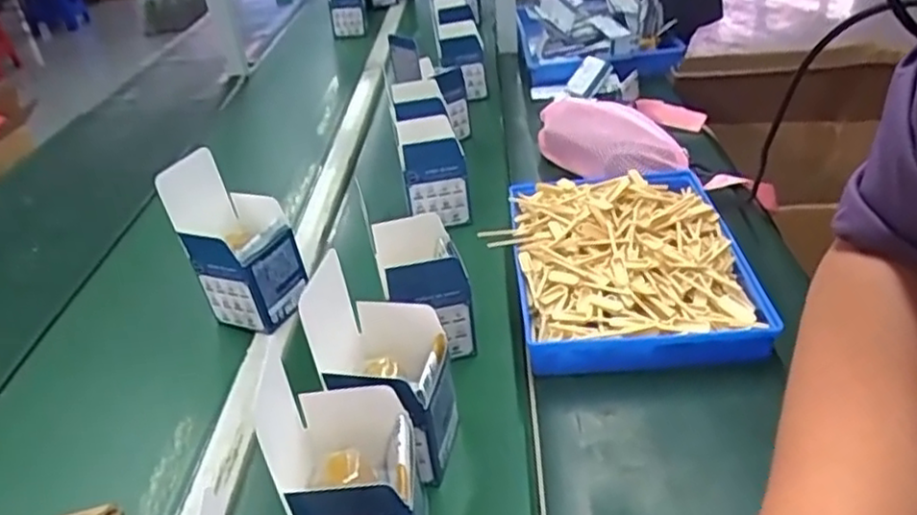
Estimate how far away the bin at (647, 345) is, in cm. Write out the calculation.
Edges: (521, 324), (784, 324)
Actual span: about 29.1 cm
Apparent span = 784 - 521 = 263 px
Focal length: about 710 px
Depth = focal length * actual span / apparent span = 710 * 29.1 / 263 = 78.6 cm
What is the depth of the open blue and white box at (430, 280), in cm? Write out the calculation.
Edges: (416, 214), (452, 358)
Actual span: about 14.8 cm
Apparent span = sqrt((452 - 416)^2 + (358 - 214)^2) = 148 px
Depth = focal length * actual span / apparent span = 710 * 14.8 / 148 = 71.0 cm
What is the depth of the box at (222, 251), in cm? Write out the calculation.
Edges: (194, 150), (278, 327)
Actual span: about 21.4 cm
Apparent span = sqrt((278 - 194)^2 + (327 - 150)^2) = 196 px
Depth = focal length * actual span / apparent span = 710 * 21.4 / 196 = 77.5 cm
